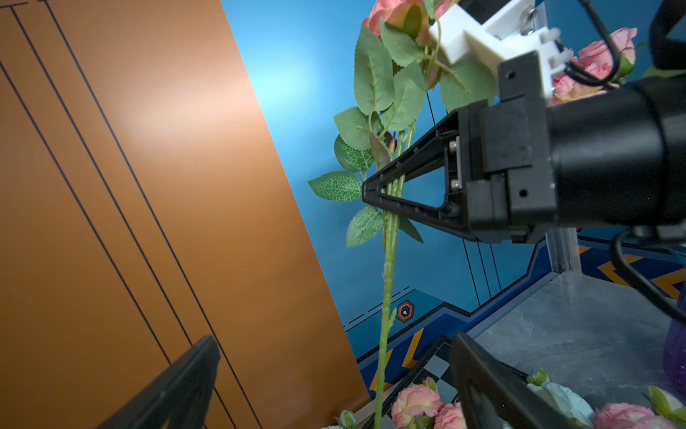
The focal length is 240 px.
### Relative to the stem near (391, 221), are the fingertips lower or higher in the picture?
lower

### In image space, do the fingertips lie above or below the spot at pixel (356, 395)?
above

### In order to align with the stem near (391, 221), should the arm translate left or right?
right

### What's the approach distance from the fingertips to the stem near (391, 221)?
86 millimetres

